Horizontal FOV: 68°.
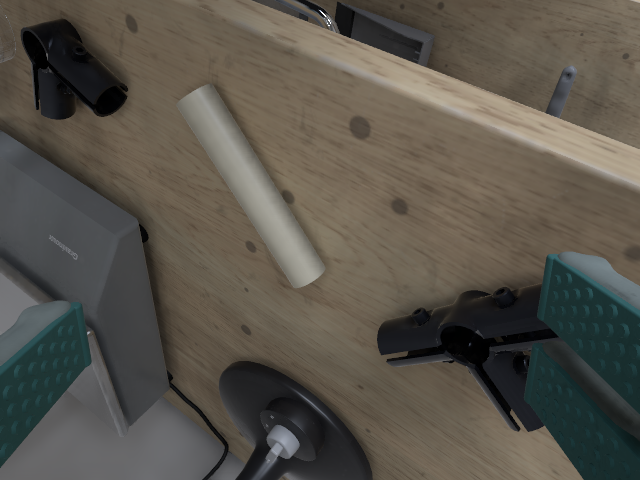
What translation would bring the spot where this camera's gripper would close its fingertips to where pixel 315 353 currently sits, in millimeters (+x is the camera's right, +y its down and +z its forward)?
(-2, 79, 302)

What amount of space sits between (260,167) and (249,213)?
3.3cm

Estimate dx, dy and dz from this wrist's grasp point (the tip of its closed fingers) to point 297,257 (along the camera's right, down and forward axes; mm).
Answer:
(-14, -12, 204)

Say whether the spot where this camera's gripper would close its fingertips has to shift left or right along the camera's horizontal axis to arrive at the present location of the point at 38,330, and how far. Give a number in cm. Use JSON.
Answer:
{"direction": "left", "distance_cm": 6.3}

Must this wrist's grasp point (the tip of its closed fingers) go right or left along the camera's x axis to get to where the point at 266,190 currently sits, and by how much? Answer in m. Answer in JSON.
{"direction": "left", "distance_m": 0.034}

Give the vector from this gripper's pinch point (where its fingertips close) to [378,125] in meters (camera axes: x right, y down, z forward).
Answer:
(0.035, -0.088, 0.134)

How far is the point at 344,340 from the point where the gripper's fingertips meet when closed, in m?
0.272

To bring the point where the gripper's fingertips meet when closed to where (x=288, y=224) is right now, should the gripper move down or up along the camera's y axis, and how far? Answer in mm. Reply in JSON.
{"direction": "up", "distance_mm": 35}

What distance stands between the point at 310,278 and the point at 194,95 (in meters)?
0.145

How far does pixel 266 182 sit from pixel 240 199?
2.1cm

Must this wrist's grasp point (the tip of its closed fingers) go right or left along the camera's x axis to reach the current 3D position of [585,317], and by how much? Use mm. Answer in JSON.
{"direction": "right", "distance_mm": 61}

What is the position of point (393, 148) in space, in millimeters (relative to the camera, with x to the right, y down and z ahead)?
(41, -51, 265)

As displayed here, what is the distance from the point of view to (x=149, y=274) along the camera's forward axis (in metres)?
0.545

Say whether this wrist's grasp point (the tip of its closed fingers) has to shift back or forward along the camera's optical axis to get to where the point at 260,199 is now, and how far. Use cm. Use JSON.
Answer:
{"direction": "forward", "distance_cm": 19.2}

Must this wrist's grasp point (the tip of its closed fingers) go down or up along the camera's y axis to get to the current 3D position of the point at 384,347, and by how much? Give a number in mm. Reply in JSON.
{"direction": "down", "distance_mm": 47}

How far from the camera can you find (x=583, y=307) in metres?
0.105

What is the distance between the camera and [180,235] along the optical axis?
0.455m

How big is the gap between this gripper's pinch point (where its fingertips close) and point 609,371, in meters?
0.069

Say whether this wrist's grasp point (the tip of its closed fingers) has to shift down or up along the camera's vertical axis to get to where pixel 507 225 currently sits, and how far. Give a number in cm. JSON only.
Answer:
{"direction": "up", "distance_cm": 3.2}

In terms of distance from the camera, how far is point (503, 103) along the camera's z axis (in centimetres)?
24.4
